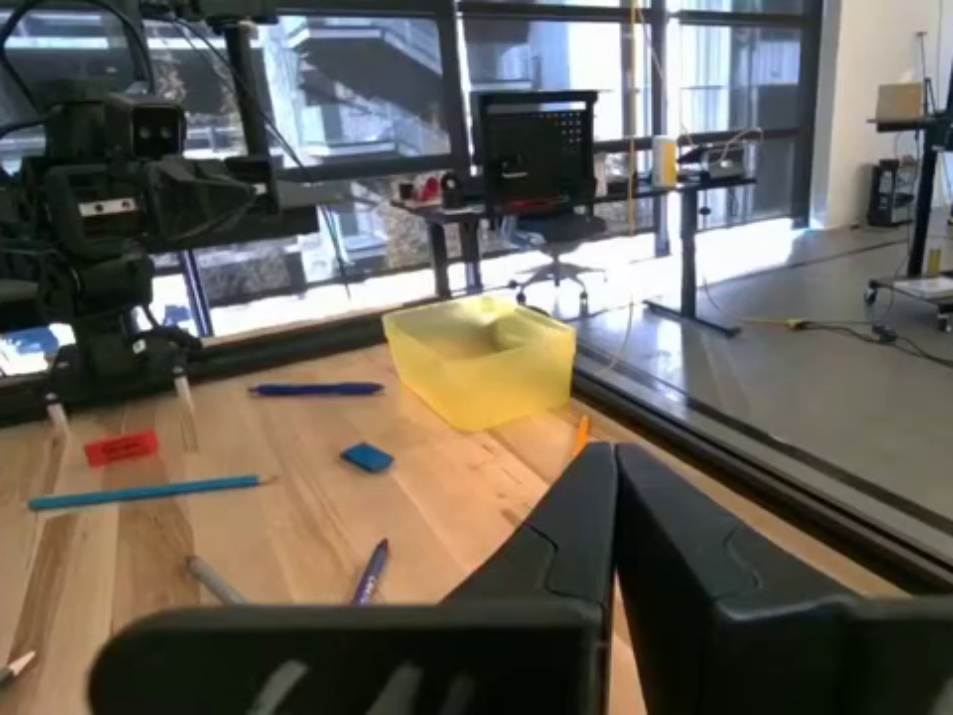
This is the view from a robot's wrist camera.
With respect to the fingers, the blue eraser is located on the left.
The gripper's remaining advance to be level with the blue eraser is 0.351 meters.
